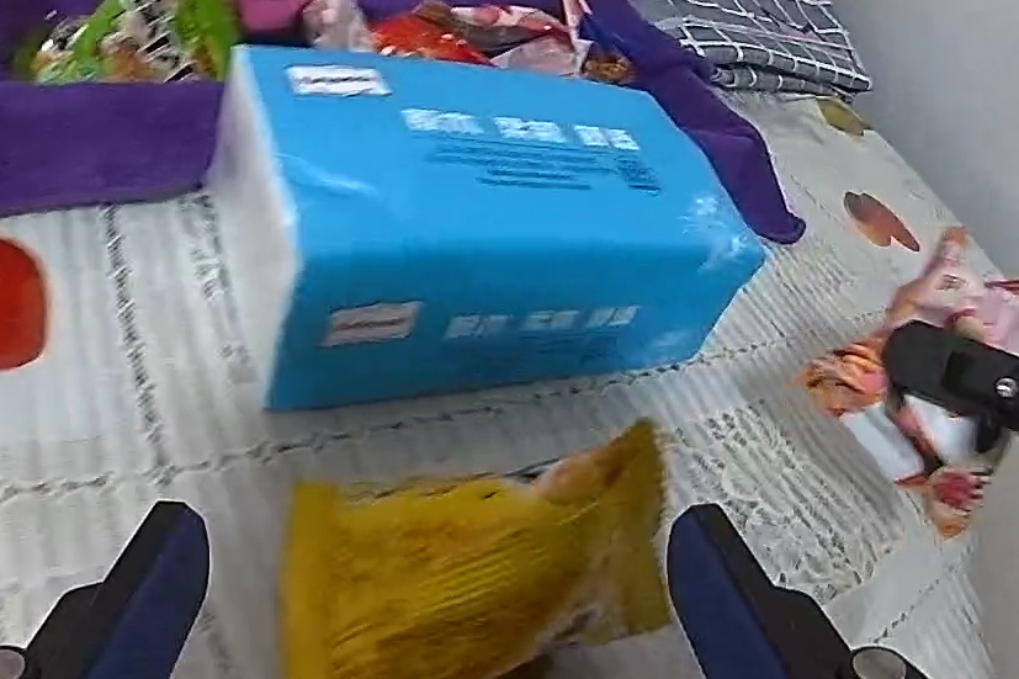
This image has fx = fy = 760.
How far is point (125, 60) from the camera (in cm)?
21.6
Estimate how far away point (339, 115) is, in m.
0.187
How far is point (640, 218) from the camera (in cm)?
20.3
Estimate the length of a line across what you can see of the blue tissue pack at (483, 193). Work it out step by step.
Actual size ≈ 9.6 cm
Edge pixels: (469, 66), (506, 383)
Apparent size = √((506 - 469)² + (383 - 66)²) = 319 px
